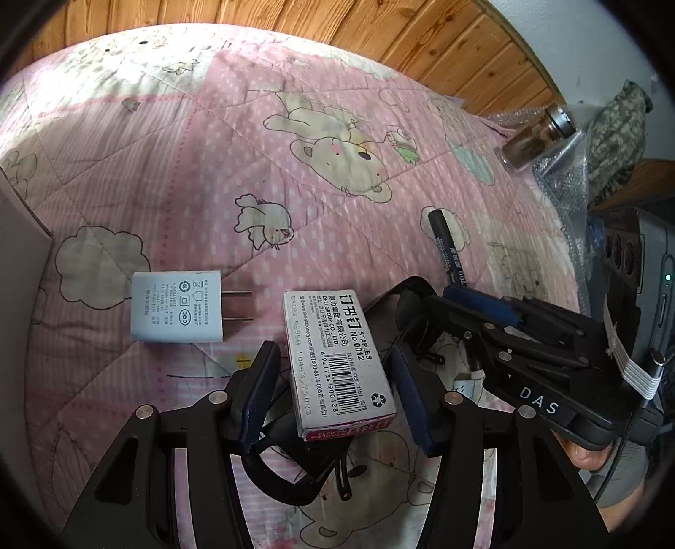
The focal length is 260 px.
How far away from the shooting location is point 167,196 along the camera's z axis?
0.123 m

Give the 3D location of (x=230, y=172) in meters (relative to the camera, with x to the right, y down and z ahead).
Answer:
(-0.065, -0.068, 0.145)

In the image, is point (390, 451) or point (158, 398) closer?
point (158, 398)

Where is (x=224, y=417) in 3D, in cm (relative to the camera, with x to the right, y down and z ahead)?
(-3.5, 4.4, 7.0)

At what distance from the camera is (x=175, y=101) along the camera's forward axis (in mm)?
141

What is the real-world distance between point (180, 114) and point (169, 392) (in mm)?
186

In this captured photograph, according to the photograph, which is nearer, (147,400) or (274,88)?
(147,400)

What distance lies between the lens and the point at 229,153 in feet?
0.487

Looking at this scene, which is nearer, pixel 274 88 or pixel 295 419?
pixel 295 419

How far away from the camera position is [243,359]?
0.117m

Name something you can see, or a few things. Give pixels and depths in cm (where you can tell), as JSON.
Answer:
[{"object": "white charger plug", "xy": [177, 306], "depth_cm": 9.4}, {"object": "glass jar", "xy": [536, 135]}]

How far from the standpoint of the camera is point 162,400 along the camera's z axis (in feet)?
0.305

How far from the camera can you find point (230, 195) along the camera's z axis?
14.0cm

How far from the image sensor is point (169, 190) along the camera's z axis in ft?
0.407

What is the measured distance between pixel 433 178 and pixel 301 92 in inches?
6.20

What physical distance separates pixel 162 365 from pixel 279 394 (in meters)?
0.060

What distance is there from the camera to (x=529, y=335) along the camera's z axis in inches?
4.86

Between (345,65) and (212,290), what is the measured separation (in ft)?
1.113
